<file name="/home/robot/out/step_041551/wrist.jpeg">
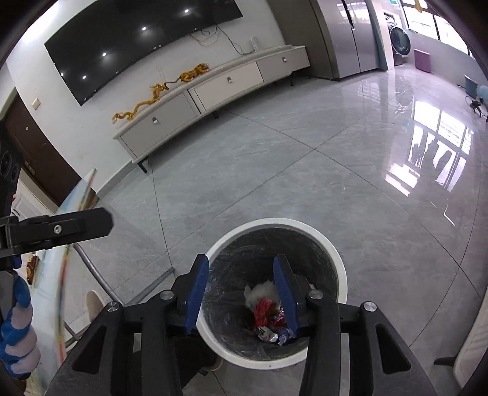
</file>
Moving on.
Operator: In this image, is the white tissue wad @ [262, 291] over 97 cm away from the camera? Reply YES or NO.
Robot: NO.
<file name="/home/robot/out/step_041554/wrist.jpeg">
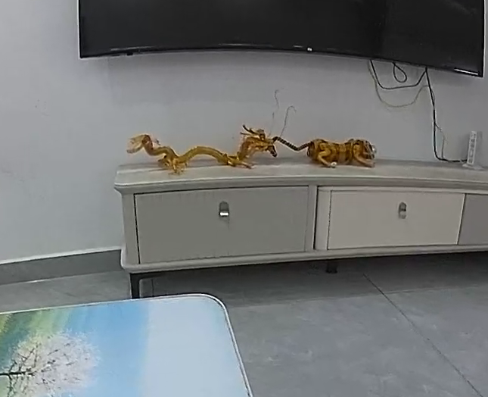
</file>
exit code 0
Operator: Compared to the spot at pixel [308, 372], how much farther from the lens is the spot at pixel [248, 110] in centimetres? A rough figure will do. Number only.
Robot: 58
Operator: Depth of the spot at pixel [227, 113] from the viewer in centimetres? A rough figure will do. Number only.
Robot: 168
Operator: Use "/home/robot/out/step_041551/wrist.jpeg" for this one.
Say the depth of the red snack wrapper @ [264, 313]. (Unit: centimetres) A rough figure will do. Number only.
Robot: 37
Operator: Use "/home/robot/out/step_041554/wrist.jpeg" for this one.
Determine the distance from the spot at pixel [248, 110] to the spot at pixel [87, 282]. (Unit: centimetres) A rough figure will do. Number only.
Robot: 87
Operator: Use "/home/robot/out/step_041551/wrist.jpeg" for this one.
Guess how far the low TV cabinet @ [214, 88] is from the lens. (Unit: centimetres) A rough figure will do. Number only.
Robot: 118
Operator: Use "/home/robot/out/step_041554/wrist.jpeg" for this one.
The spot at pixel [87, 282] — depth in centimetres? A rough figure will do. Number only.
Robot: 165
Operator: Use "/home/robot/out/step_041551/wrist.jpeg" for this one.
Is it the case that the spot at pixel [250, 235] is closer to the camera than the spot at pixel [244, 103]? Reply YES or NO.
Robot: YES.
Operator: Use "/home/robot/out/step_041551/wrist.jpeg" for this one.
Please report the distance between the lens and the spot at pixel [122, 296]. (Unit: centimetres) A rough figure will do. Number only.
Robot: 69
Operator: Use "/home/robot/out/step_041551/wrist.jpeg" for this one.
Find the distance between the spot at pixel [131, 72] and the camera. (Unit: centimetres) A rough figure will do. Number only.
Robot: 99
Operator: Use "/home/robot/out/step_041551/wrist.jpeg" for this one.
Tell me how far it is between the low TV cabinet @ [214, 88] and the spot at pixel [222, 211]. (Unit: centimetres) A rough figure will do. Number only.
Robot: 102
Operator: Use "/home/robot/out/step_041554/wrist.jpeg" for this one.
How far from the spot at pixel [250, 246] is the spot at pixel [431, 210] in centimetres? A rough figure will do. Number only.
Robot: 69
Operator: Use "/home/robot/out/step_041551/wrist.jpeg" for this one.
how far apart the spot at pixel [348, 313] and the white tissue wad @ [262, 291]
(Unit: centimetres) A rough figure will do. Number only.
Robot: 37
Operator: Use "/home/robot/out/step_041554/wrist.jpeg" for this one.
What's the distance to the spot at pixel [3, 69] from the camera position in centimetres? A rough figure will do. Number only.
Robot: 148
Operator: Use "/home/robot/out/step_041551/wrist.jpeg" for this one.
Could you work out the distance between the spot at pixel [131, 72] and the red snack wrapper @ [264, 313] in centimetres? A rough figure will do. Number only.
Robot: 175
